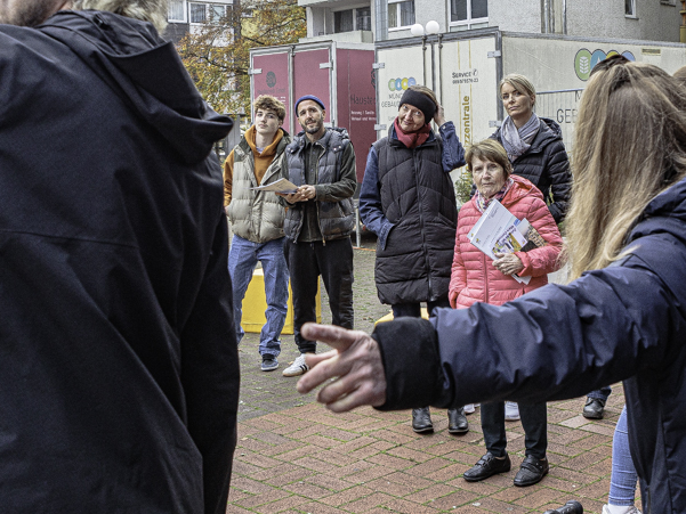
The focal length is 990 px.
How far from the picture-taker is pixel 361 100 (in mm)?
16553

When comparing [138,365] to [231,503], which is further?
[231,503]

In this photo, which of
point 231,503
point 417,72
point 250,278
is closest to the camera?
point 231,503

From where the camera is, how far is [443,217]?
6.57 m

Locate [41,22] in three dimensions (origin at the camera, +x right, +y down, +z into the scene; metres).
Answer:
(-0.57, -0.44, 1.86)

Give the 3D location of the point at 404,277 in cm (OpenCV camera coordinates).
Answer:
(40, 13, 648)

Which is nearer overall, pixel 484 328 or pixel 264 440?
pixel 484 328

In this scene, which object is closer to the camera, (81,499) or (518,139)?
(81,499)

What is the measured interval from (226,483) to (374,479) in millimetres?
3483

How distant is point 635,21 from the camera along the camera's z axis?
119 feet

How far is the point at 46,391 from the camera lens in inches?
61.0

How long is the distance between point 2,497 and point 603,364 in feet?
3.14

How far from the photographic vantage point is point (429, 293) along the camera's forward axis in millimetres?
6389

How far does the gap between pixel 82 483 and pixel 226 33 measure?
40.1 meters

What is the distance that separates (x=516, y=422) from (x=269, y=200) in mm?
2971

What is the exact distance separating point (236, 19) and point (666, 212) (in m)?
39.8

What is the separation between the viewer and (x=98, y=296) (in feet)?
5.18

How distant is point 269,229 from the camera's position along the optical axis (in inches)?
327

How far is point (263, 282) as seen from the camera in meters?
9.47

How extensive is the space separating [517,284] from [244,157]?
340cm

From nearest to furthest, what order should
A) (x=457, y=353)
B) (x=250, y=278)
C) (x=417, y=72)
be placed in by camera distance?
1. (x=457, y=353)
2. (x=250, y=278)
3. (x=417, y=72)

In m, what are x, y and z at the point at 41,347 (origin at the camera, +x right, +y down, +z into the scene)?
(-0.47, 0.14, 1.55)

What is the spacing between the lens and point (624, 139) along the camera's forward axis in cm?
212
